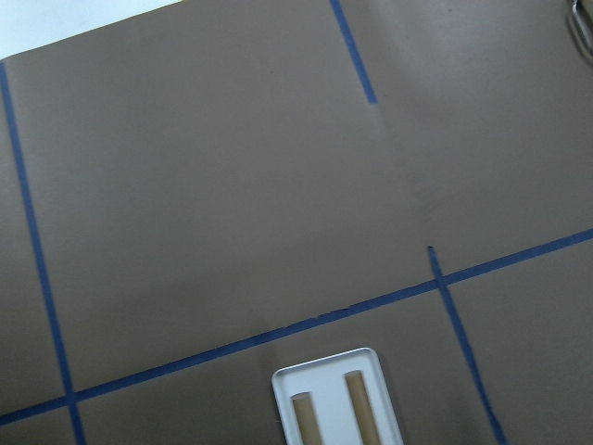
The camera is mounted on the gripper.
Q1. In this picture, how far from the camera is the point at x=237, y=104? Answer in centimetres.
A1. 49.0 cm

Q2. Straight-line distance, the point at x=113, y=235 to the point at x=128, y=393? Answer in centimetres.
A2. 16.7 cm

Q3. camera to the point at x=286, y=178 distance pls
Answer in centimetres.
A3. 47.2 cm

